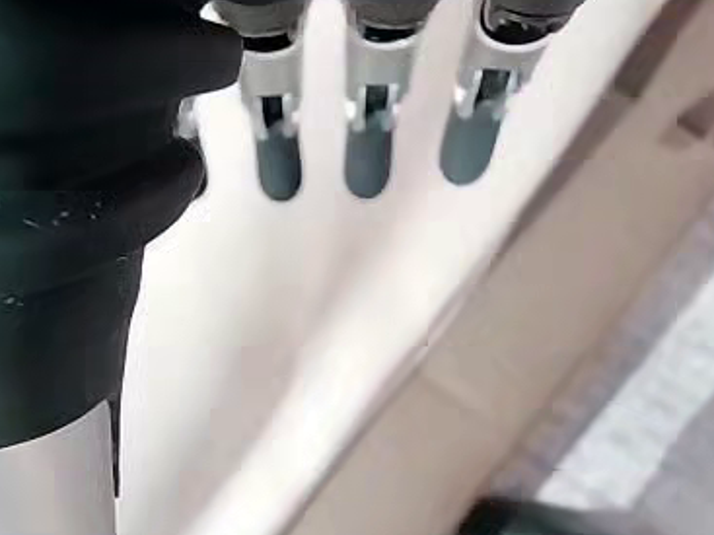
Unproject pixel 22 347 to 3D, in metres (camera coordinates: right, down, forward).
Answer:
(-0.031, 0.007, 0.054)

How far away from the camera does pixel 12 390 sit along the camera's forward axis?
0.180ft

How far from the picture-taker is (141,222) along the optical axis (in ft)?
0.191

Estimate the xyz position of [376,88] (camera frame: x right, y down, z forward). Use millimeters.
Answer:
(4, -45, 167)

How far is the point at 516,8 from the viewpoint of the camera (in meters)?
0.122

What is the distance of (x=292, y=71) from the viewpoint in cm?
15.7

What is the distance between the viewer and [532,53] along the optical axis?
152 millimetres

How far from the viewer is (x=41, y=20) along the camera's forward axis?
4.4cm

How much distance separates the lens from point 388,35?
15.0 centimetres

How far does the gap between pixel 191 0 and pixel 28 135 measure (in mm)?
25

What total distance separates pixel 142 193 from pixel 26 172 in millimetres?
11

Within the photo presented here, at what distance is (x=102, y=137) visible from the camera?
5.2cm

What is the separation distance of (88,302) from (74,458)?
0.062ft

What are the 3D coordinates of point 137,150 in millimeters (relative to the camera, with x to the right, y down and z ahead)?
(-20, -11, 57)

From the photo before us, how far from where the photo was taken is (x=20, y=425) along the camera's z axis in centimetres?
5.7
